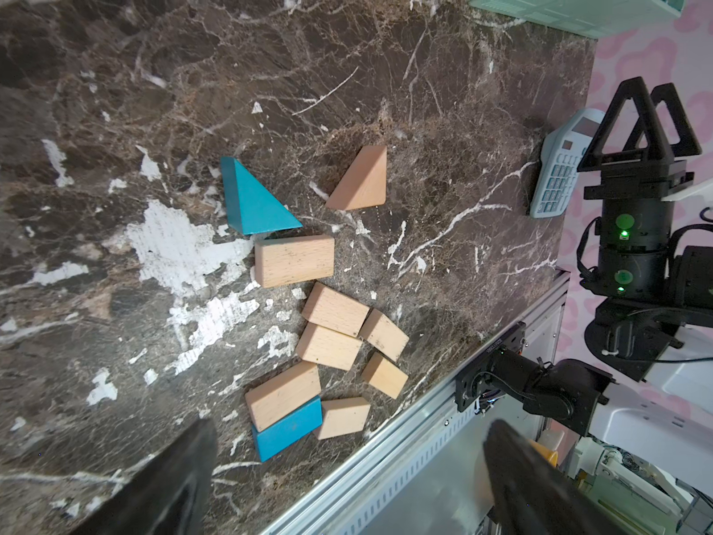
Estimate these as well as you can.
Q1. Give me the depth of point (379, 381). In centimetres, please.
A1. It's roughly 31.9 cm from the lens.

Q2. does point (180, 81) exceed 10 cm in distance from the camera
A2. Yes

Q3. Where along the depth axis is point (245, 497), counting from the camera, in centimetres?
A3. Roughly 26.4 cm.

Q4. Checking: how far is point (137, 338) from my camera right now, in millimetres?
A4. About 179 mm from the camera.

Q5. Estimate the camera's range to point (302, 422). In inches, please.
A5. That's 10.3 in.

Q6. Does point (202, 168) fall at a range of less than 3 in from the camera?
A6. No

